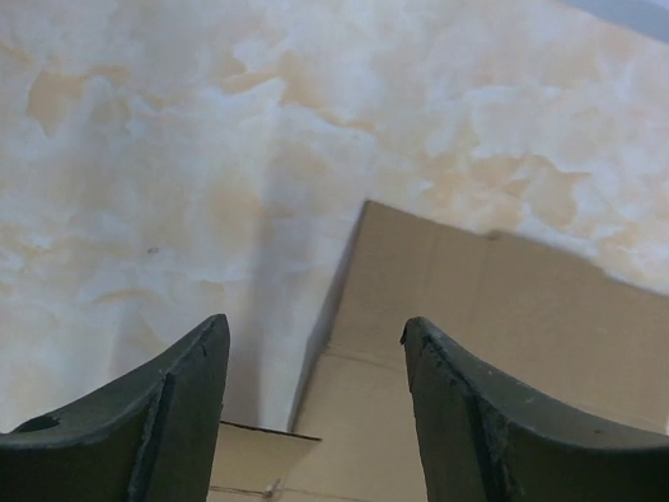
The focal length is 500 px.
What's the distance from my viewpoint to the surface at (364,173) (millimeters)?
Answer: 198 millimeters
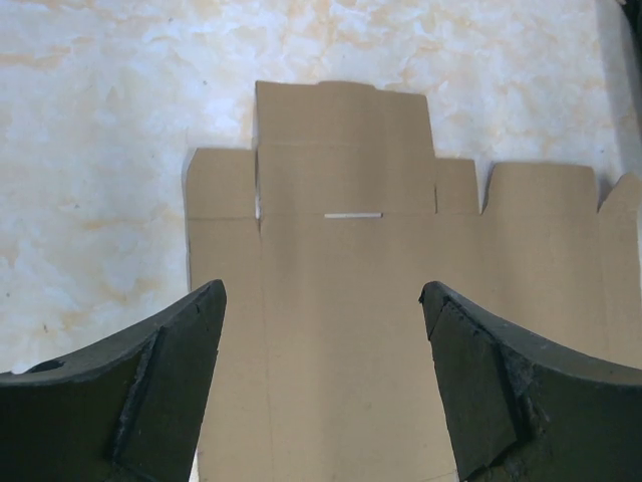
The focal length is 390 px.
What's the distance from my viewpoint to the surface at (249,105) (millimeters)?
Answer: 345 millimeters
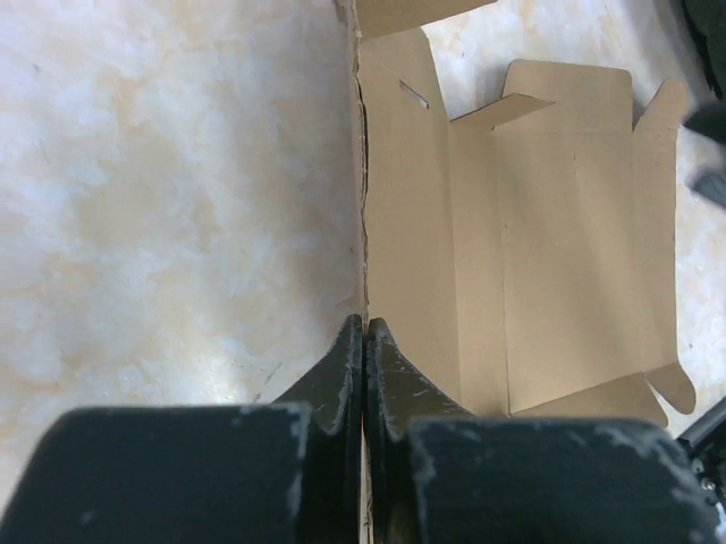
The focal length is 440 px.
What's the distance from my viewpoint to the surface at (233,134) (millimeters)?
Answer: 304 millimeters
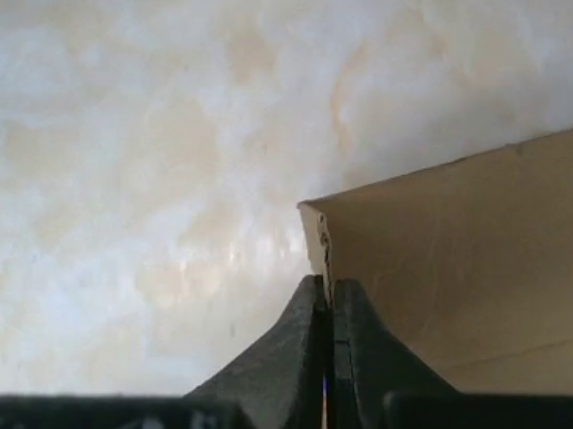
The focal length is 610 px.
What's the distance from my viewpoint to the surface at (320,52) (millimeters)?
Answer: 183 millimeters
